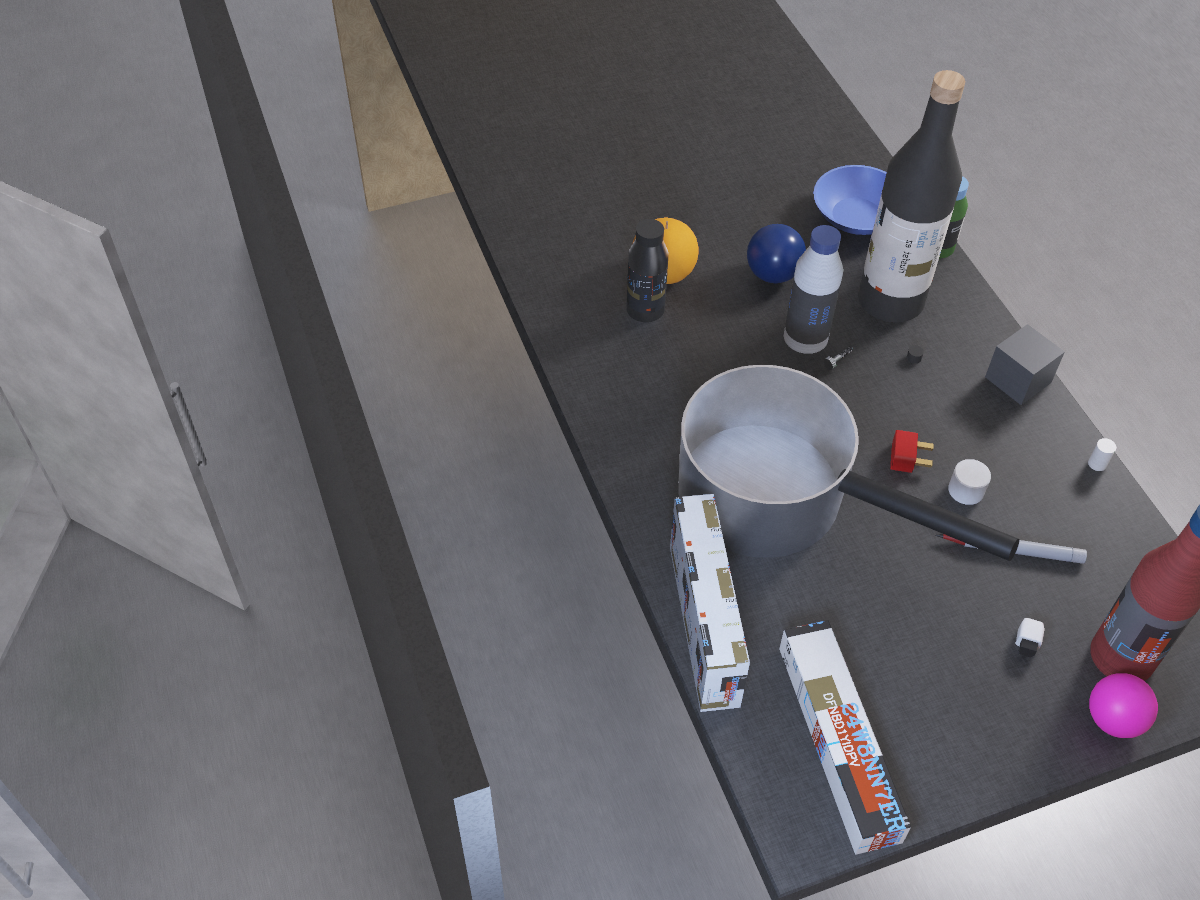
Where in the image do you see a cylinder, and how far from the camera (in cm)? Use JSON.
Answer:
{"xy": [969, 481], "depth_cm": 133.6}

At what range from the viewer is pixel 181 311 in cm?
242.6

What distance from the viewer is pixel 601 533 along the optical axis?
2146 millimetres

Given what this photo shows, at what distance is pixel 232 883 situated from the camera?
1.798 metres

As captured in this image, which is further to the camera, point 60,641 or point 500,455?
point 500,455

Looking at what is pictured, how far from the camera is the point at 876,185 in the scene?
5.308 feet

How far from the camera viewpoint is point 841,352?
1466 mm

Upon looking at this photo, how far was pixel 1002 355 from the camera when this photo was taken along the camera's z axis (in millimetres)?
1418

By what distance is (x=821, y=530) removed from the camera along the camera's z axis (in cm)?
131.3

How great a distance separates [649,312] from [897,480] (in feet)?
1.085

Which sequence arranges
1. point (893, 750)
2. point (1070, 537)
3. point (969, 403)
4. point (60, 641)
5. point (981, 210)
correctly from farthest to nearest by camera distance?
point (981, 210) → point (60, 641) → point (969, 403) → point (1070, 537) → point (893, 750)

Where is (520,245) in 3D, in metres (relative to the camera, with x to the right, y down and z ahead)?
(-0.093, -0.240, 1.573)

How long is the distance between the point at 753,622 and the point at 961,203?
22.28 inches

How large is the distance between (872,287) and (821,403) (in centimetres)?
21.0

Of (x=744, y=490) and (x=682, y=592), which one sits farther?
(x=744, y=490)

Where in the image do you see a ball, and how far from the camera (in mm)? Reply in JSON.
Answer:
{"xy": [775, 253], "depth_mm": 1490}

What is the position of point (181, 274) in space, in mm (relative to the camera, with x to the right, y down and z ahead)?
(-774, -324, 2482)

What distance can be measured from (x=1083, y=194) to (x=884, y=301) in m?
1.366

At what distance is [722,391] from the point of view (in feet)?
4.433
